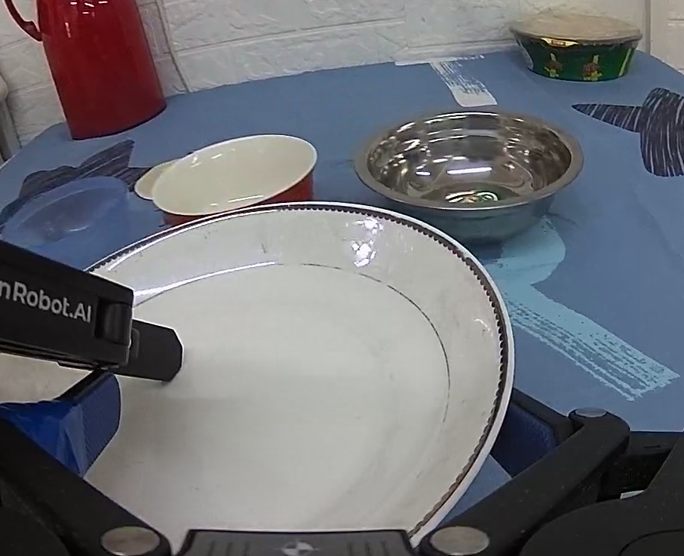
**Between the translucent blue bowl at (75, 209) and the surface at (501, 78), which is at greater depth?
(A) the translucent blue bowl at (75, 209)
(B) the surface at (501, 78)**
B

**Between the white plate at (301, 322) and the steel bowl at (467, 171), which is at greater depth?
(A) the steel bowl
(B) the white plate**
A

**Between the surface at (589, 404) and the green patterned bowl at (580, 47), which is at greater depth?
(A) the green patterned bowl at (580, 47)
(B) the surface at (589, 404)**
A

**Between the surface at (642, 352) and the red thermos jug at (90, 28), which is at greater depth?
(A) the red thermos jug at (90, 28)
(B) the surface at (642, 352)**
A

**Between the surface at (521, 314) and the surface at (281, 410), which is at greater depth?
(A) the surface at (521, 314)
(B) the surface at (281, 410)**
A

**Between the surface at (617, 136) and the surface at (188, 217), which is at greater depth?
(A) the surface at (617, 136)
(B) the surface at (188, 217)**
A

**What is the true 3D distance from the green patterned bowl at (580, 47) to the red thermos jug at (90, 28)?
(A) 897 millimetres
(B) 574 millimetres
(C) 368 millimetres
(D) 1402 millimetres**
B

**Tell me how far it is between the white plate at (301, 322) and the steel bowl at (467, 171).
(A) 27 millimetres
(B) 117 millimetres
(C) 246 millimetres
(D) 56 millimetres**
C

